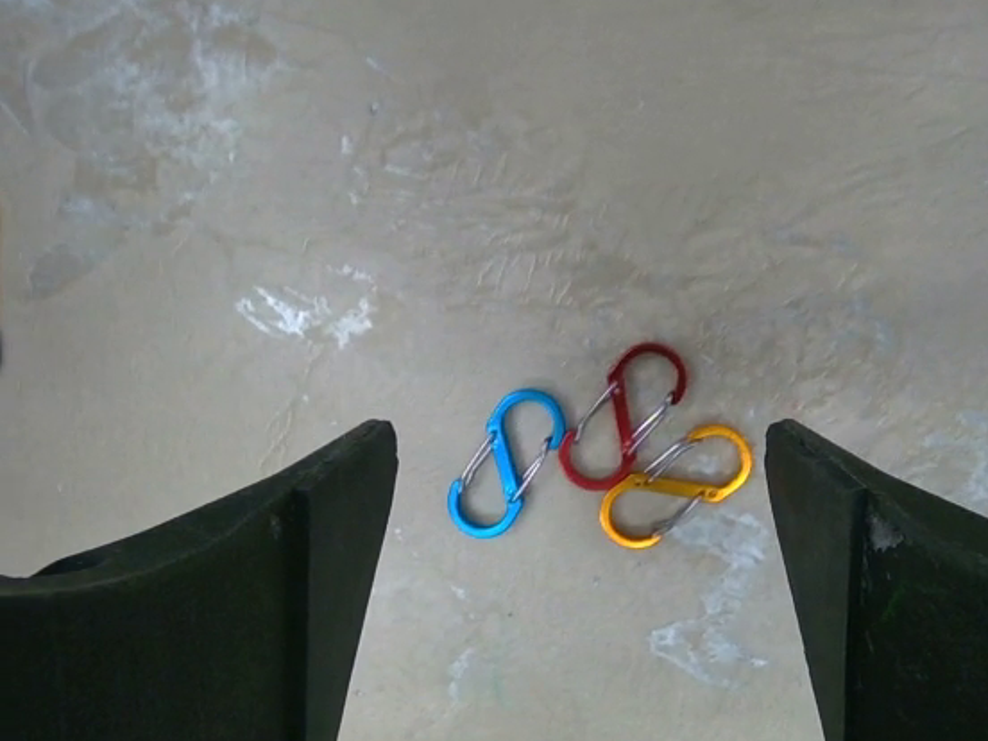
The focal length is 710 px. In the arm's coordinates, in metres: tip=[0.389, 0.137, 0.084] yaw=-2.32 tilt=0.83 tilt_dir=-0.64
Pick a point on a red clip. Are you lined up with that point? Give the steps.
Red clip: at (630, 434)
Spot straight below the gripper: (606, 398)
Gap right in the picture ≈ 0.007 m
Gap up in the picture ≈ -0.011 m
Picture right, in the arm's axes = (cos(yaw), sin(yaw)) = (cos(-2.32), sin(-2.32)) = (-0.681, -0.732)
Picture up, in the arm's axes = (-sin(yaw), cos(yaw)) = (0.732, -0.681)
Move = gap right × picture right + gap up × picture up = 0.007 × (-0.681, -0.732) + (-0.011) × (0.732, -0.681) = (-0.013, 0.002) m
Target = tip + move = (0.389, 0.137) + (-0.013, 0.002) = (0.376, 0.139) m
Length of the move = √((-0.013)² + 0.002²) = 0.013 m
Lined up (within 0.02 m)? 0.013 < 0.02, so yes
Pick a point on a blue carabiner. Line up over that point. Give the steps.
Blue carabiner: at (514, 482)
Spot straight below the gripper: (606, 398)
Gap right in the picture ≈ -0.029 m
Gap up in the picture ≈ -0.027 m
Picture right, in the arm's axes = (cos(yaw), sin(yaw)) = (cos(-2.32), sin(-2.32)) = (-0.681, -0.732)
Picture up, in the arm's axes = (-sin(yaw), cos(yaw)) = (0.732, -0.681)
Move = gap right × picture right + gap up × picture up = -0.029 × (-0.681, -0.732) + (-0.027) × (0.732, -0.681) = (0.000, 0.040) m
Target = tip + move = (0.389, 0.137) + (0.000, 0.040) = (0.389, 0.177) m
Length of the move = √(0.000² + 0.040²) = 0.040 m
Lined up to begin with (within 0.02 m)? 0.040 ≥ 0.02, so no
